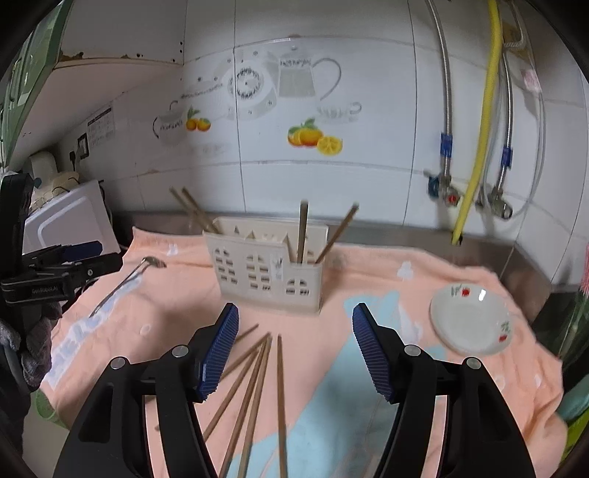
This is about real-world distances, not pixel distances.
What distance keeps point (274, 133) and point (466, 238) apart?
434mm

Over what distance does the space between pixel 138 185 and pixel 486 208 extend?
2.793 ft

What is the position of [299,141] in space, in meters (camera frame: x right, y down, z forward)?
(0.011, -0.196, 0.377)

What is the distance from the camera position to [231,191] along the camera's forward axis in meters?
0.460

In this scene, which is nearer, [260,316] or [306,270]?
[306,270]

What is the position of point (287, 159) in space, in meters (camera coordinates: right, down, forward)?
(-0.011, -0.170, 0.400)

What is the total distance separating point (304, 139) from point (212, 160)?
19.9 cm

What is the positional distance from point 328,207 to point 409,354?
38.3 cm

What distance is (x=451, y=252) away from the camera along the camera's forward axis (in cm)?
38.7

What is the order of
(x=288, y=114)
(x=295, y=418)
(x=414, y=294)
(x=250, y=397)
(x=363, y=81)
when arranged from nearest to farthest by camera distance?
(x=295, y=418)
(x=250, y=397)
(x=363, y=81)
(x=288, y=114)
(x=414, y=294)

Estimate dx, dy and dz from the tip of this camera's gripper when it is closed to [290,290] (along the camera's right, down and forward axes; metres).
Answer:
(-0.007, 0.028, 0.225)

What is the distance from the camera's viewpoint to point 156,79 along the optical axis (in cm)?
33.6

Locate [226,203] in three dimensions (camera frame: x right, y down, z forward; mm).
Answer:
(-149, -102, 478)

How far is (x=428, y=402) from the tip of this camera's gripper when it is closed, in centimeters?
9.1

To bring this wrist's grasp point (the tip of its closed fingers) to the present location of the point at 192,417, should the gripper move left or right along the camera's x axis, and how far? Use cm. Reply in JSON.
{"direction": "left", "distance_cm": 2.9}

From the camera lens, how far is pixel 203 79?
33.4 cm

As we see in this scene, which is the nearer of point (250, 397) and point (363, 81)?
point (250, 397)

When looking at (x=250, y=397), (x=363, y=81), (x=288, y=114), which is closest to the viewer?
(x=250, y=397)

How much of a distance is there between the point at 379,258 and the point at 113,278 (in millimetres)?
616

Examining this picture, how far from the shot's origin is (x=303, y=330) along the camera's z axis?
35.3 centimetres

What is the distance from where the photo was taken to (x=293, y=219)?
45.4 cm

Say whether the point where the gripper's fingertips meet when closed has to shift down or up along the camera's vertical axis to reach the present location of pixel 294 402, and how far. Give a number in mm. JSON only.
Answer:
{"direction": "down", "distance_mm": 161}

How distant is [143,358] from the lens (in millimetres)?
282

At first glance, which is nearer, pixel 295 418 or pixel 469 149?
pixel 295 418

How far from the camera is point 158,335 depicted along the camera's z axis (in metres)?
0.327

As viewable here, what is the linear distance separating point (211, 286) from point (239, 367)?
7.91 inches

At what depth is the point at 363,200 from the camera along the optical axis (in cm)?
40.9
